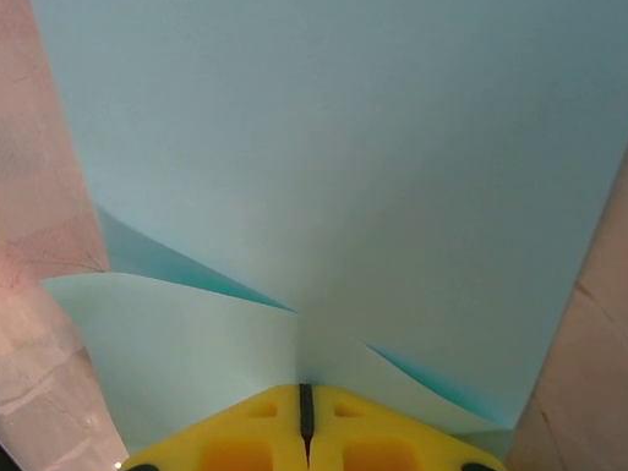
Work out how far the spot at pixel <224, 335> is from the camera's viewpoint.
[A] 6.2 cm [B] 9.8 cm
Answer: B
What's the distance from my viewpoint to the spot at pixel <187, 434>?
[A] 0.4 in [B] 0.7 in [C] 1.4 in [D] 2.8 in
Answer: D
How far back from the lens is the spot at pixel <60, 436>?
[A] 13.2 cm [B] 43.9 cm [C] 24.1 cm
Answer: C
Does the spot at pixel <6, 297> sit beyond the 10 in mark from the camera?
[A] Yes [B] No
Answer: B
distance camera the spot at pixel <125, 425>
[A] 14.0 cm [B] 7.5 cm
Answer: A
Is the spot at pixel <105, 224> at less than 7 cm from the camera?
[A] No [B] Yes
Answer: A
